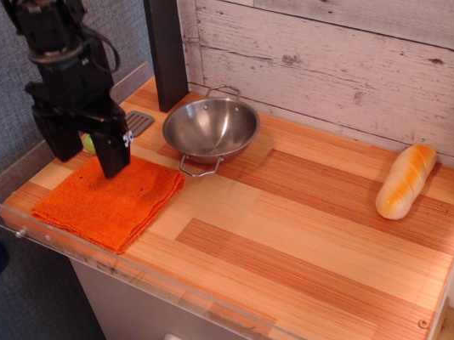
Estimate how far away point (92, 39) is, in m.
0.399
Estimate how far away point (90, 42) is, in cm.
39.9
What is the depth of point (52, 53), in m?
0.379
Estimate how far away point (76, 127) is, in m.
0.433
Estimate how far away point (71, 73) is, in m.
0.391
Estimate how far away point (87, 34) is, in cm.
40.4
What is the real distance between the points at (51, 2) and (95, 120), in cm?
9.7
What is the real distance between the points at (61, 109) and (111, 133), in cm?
4.4
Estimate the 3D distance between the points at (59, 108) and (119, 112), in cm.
5.3
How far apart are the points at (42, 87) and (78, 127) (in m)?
0.045
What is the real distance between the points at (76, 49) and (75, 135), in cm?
10.7
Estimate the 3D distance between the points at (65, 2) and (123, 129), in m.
0.100
